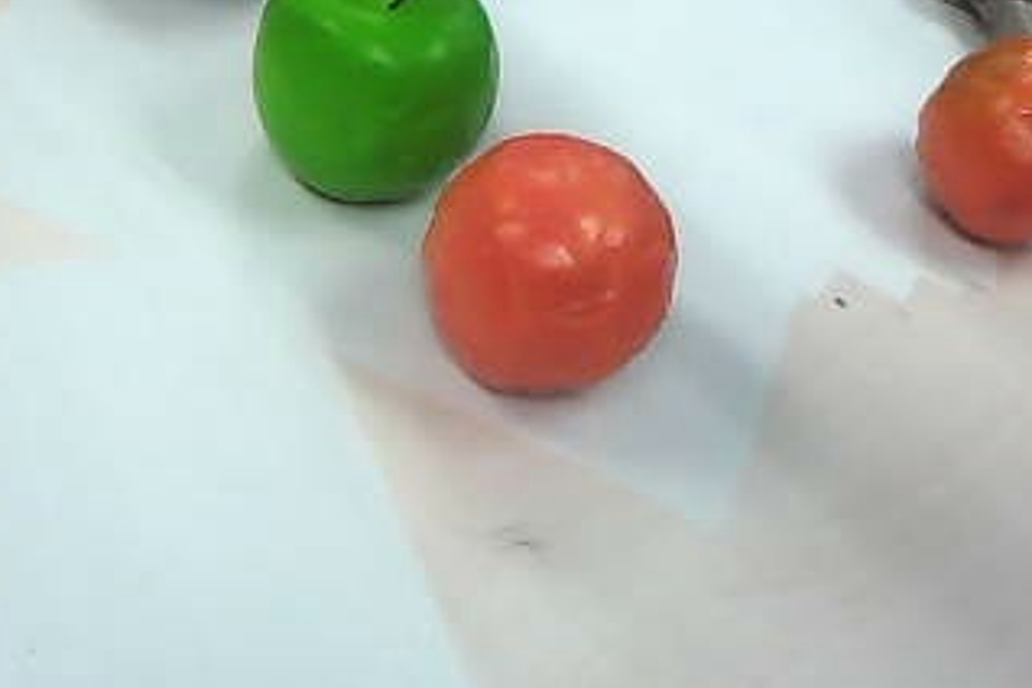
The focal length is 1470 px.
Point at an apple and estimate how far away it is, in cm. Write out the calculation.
Pixel: (371, 53)
Opposite edges: (254, 77), (494, 77)
Apparent span = 494 - 254 = 240 px
True span ≈ 7.6 cm
Depth = focal length · true span / apparent span = 1470 · 7.6 / 240 = 46.5 cm
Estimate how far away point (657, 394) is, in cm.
46.2
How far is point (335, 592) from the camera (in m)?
0.378
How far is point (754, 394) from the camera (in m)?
0.473
